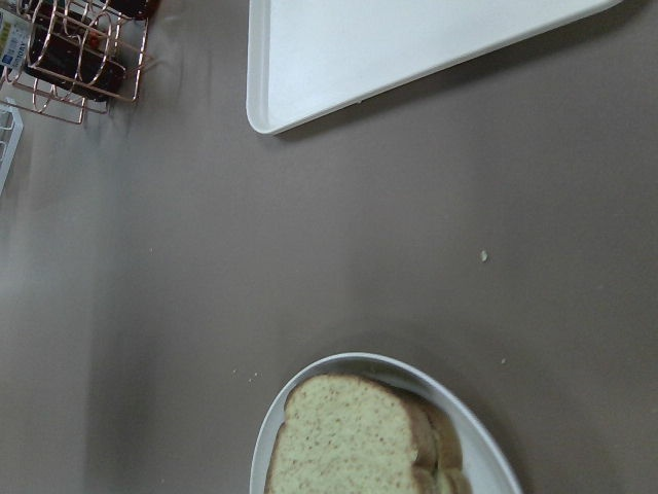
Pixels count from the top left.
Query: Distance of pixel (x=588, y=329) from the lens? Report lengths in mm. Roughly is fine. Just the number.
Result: 230
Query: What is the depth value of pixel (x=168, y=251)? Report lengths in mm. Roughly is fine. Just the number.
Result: 504
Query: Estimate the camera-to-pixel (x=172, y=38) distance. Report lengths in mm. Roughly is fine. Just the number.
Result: 551
